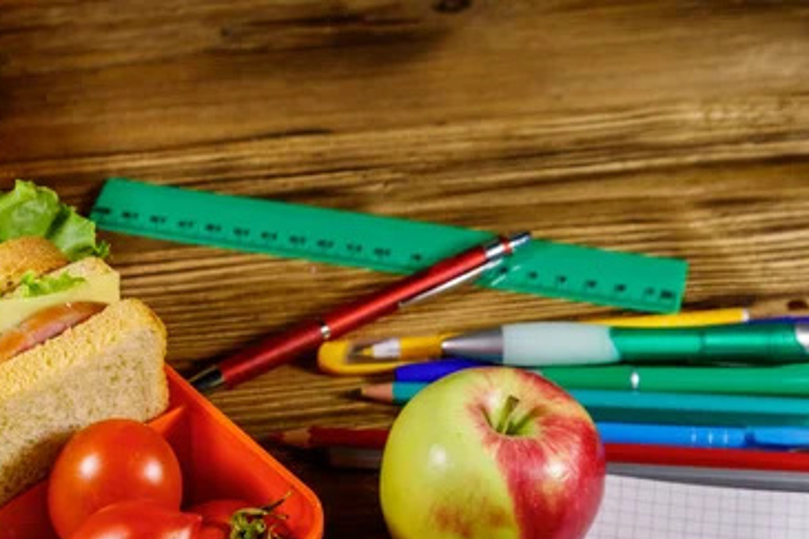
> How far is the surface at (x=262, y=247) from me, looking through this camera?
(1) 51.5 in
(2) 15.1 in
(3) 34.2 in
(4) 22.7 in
(3) 34.2 in
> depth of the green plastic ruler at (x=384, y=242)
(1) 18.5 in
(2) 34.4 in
(2) 34.4 in
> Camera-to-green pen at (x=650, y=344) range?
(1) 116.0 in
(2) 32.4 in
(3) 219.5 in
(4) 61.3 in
(2) 32.4 in
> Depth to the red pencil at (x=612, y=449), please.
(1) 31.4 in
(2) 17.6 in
(1) 31.4 in
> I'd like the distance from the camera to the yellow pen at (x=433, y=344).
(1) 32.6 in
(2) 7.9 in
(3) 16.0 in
(1) 32.6 in
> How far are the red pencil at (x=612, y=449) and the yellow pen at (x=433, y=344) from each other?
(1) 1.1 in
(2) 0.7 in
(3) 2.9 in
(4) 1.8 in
(3) 2.9 in
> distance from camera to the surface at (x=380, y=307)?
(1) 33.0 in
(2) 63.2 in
(1) 33.0 in
